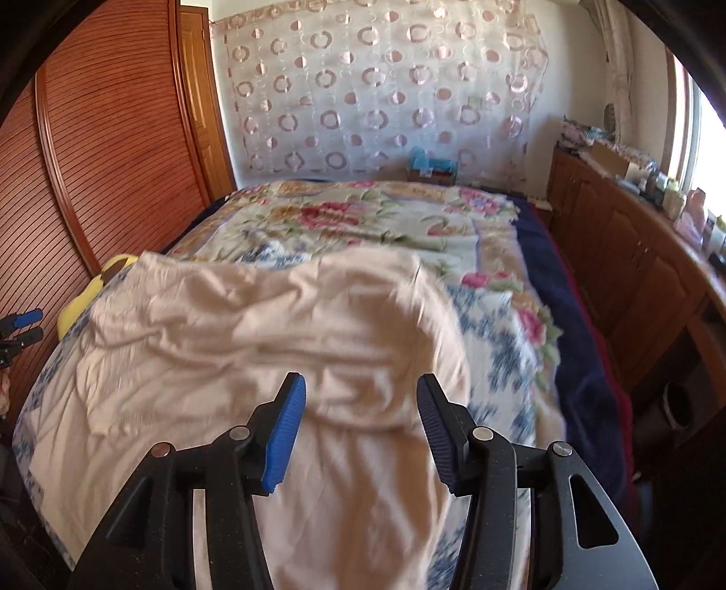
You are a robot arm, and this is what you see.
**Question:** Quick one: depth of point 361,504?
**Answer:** Roughly 14.7 centimeters from the viewpoint.

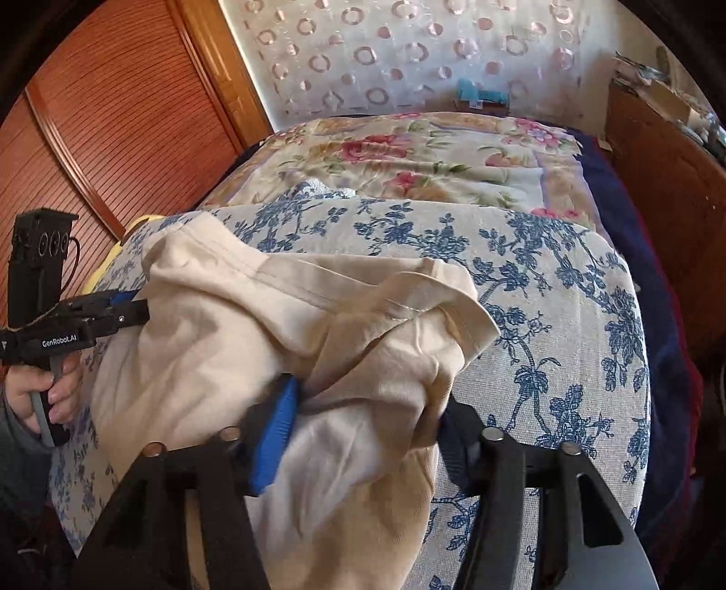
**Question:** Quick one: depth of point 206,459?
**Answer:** Roughly 6.6 centimeters from the viewpoint.

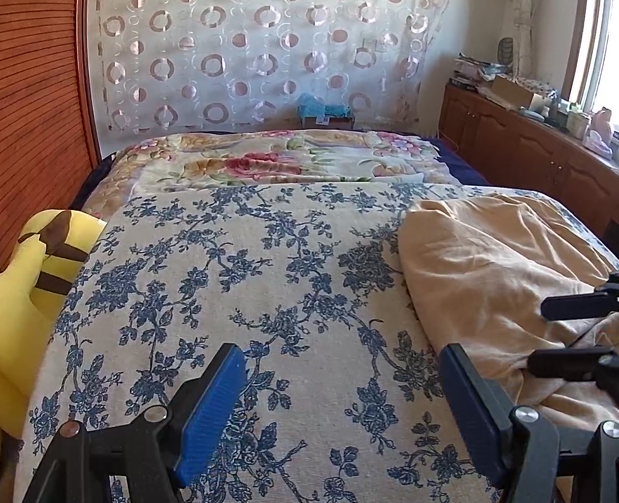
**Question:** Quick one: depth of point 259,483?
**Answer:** Roughly 13.9 centimeters from the viewpoint.

